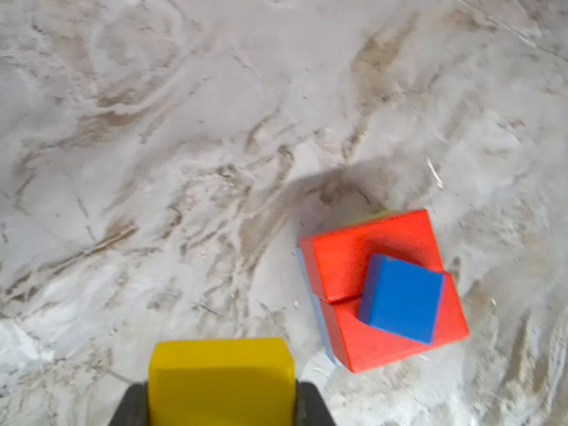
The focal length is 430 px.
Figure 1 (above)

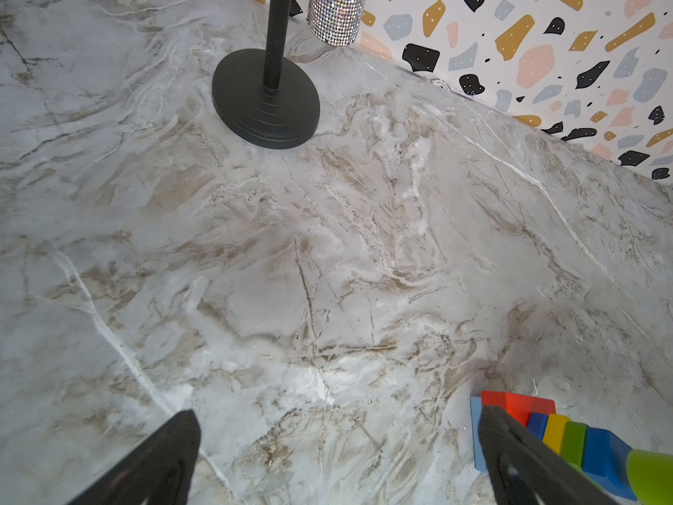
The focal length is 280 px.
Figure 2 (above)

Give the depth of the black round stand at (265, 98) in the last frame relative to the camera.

Roughly 12.0 inches

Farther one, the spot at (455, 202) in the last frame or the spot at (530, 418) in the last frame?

The spot at (455, 202) in the last frame

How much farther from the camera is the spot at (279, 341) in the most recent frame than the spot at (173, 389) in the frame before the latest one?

6.2 inches

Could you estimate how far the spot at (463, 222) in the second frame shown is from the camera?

Roughly 14.3 inches

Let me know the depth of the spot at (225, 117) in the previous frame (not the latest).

Roughly 10.0 inches

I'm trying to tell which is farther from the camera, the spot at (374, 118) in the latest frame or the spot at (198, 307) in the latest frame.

The spot at (374, 118) in the latest frame

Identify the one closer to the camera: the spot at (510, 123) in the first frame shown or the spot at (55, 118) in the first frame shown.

The spot at (55, 118) in the first frame shown

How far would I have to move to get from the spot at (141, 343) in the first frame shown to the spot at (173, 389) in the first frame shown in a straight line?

Roughly 6.6 inches

